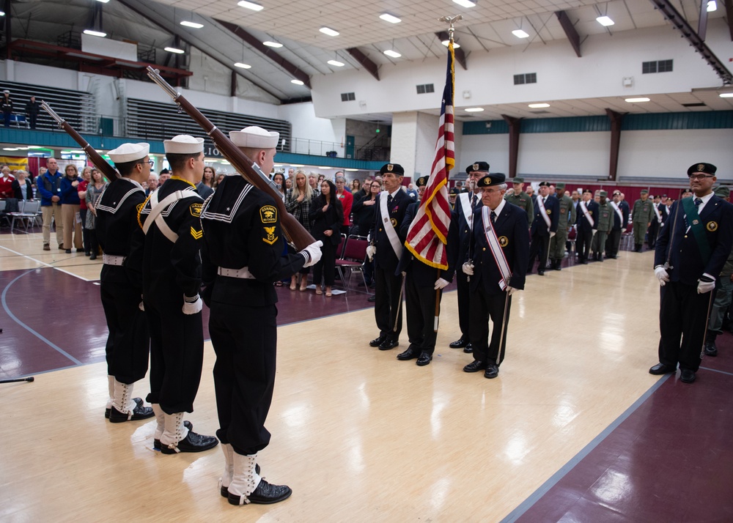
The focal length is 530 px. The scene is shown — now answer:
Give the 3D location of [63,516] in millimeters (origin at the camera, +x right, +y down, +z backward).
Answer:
(-1411, 1186, -2457)

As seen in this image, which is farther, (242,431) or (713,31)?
(713,31)

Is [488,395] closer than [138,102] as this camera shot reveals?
Yes

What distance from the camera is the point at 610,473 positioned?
3076 mm

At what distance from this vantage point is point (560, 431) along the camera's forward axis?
3611 mm

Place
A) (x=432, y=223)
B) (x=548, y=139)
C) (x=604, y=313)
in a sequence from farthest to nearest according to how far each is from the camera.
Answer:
(x=548, y=139) → (x=604, y=313) → (x=432, y=223)

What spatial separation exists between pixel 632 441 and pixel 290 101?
102 ft

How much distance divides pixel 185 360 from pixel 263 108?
3039cm

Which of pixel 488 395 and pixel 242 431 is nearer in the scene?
pixel 242 431

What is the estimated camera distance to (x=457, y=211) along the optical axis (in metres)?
5.30

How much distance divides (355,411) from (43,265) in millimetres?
7637

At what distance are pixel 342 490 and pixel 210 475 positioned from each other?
2.41 ft

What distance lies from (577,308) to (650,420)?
3.92 metres

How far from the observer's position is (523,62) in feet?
65.2

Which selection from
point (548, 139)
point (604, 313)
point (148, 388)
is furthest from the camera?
point (548, 139)

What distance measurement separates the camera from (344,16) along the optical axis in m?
16.3

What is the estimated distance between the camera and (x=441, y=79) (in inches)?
885

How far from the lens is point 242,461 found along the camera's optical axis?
262 centimetres

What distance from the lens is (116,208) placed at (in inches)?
132

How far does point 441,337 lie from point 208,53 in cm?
2717

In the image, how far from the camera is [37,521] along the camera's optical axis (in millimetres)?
2404

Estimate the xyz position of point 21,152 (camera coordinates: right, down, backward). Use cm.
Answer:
(-1451, -458, -2220)

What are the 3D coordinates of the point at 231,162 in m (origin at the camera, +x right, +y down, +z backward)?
(-0.66, -0.49, -2.59)
